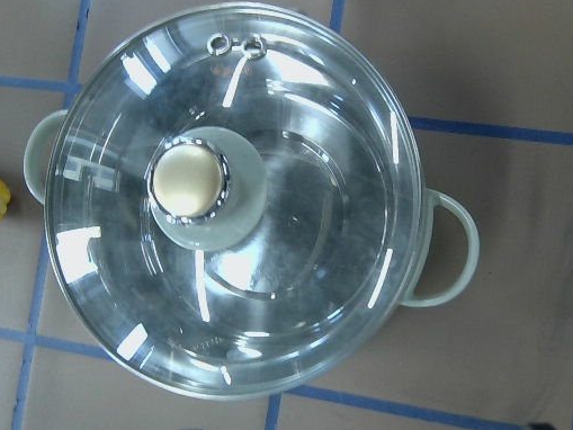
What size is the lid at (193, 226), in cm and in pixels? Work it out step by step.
True span ≈ 23.7 cm
Edges: (74, 306), (392, 94)
Span in the image = √((392 - 74)² + (306 - 94)²) = 382 px
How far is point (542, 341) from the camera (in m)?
0.413
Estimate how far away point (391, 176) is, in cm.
32.2
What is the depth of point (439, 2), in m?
0.436
